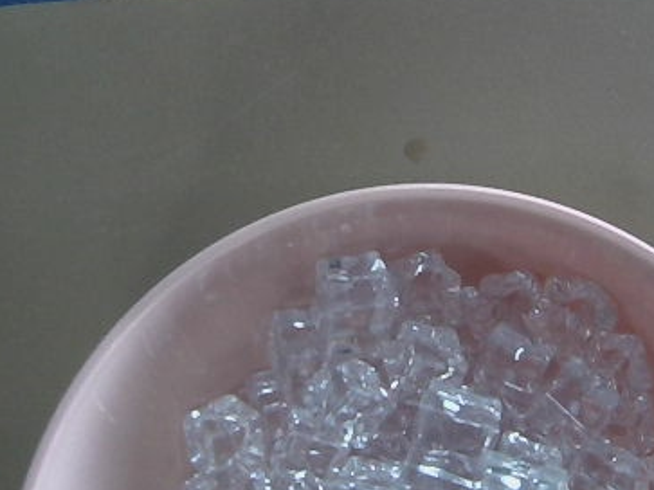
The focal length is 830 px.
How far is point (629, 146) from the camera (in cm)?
29.7
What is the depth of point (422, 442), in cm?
24.7
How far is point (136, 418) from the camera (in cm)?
23.0
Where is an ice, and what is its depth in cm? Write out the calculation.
Location: (222, 429)
Edges: (184, 437), (263, 426)
Size in the image = √((263 - 184)² + (437 - 426)²) = 80 px
Real size ≈ 2.4 cm
Depth = focal length × real size / size in the image = 830 × 2.4 / 80 = 24.9 cm
